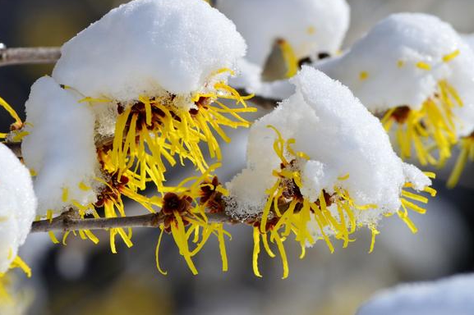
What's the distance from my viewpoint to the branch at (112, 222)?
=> about 31.2 centimeters
